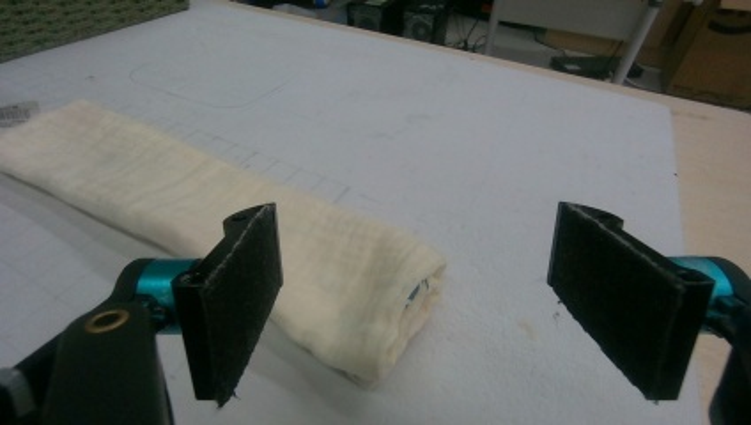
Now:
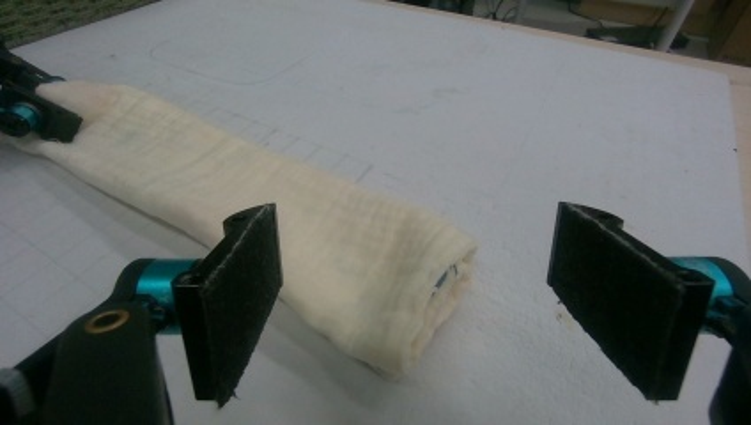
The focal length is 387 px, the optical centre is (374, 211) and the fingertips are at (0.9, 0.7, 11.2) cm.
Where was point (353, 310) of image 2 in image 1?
[333, 324]
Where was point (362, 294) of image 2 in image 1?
[341, 308]
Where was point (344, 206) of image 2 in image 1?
[323, 226]
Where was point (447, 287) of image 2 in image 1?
[419, 300]
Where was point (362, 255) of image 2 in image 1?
[341, 272]
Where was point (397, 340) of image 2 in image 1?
[374, 349]
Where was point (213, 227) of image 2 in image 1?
[199, 245]
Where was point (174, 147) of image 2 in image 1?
[157, 168]
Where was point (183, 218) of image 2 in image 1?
[169, 236]
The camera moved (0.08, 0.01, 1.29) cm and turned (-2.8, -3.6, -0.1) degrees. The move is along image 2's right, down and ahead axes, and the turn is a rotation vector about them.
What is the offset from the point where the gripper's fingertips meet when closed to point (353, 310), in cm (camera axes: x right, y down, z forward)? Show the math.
Match in image 1: (333, 324)
Lens distortion: small
Corrected for the turn = (333, 324) rotated by (2.8, 3.6, 0.1) degrees = (358, 303)
Shift in y = 303 - 310 = -7 px, too small to triangulate
Estimated depth ≈ 15.1 cm
Right of the camera = (x - centre x) × depth / focal length = (353 - 374) × 15.1 / 387 = -0.8 cm
Down from the camera = (y - centre y) × depth / focal length = (310 - 211) × 15.1 / 387 = 3.9 cm
Offset = (right, down, depth) - fingertips = (-0.8, 3.9, 15.1) - (0.9, 0.7, 11.2) = (-1.7, 3.2, 3.9) cm
Would the fingertips close on that exact spot? no
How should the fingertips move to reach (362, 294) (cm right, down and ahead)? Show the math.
Match in image 1: (341, 308)
Lens distortion: small
Corrected for the turn = (341, 308) rotated by (2.8, 3.6, 0.1) degrees = (365, 288)
Shift in y = 288 - 294 = -6 px, too small to triangulate
Estimated depth ≈ 15.8 cm
Right of the camera = (x - centre x) × depth / focal length = (362 - 374) × 15.8 / 387 = -0.5 cm
Down from the camera = (y - centre y) × depth / focal length = (294 - 211) × 15.8 / 387 = 3.4 cm
Offset = (right, down, depth) - fingertips = (-0.5, 3.4, 15.8) - (0.9, 0.7, 11.2) = (-1.4, 2.7, 4.6) cm
Would the fingertips close on that exact spot? no
